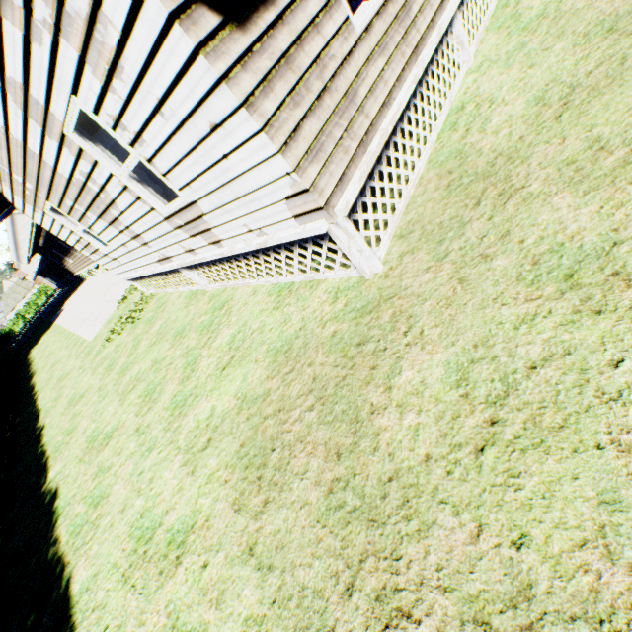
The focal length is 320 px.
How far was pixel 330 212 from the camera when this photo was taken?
3494 millimetres

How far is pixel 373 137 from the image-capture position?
3.98 metres

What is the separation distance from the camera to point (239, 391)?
4609 mm

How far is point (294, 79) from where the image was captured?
311 centimetres

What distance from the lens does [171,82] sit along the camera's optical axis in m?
2.84

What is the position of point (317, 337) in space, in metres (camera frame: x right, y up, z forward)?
(0.02, -0.28, 4.21)

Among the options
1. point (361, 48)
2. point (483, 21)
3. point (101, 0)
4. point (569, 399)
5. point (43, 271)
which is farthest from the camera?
point (43, 271)

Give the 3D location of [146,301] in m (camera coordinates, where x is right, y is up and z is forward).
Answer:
(-5.97, 0.51, 11.15)

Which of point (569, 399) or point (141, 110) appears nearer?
point (569, 399)

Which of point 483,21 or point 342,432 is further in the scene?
point 483,21

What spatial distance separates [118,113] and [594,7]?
6655 millimetres

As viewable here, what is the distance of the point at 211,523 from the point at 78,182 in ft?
19.6

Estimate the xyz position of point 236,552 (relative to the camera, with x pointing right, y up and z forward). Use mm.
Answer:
(-781, -2323, 3104)

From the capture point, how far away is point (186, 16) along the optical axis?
2395 mm

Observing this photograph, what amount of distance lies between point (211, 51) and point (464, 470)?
378cm

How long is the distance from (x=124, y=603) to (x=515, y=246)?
228 inches

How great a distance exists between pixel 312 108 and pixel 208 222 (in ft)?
7.64

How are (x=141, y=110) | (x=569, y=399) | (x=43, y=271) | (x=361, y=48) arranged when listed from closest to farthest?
(x=569, y=399) → (x=141, y=110) → (x=361, y=48) → (x=43, y=271)

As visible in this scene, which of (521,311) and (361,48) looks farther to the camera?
(361,48)

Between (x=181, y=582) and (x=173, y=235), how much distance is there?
5104 mm

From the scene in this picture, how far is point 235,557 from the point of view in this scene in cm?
308

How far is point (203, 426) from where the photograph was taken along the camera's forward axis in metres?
4.68

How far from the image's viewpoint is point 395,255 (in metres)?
4.17
